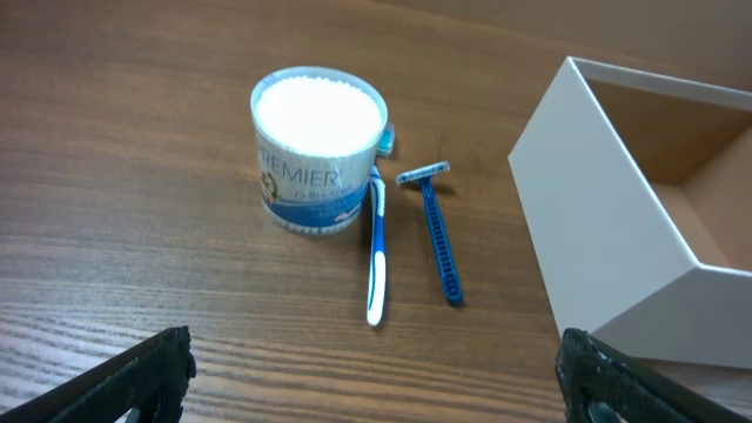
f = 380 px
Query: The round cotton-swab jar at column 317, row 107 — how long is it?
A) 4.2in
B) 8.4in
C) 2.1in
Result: A
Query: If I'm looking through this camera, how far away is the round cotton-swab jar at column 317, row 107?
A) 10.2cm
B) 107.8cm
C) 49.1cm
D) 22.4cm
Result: D
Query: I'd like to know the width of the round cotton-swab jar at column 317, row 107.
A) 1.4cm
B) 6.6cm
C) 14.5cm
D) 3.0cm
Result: B
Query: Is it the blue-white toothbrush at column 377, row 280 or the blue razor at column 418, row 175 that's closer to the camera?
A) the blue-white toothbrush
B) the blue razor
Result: A
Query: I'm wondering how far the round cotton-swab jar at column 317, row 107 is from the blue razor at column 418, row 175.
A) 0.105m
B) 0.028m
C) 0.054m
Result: A
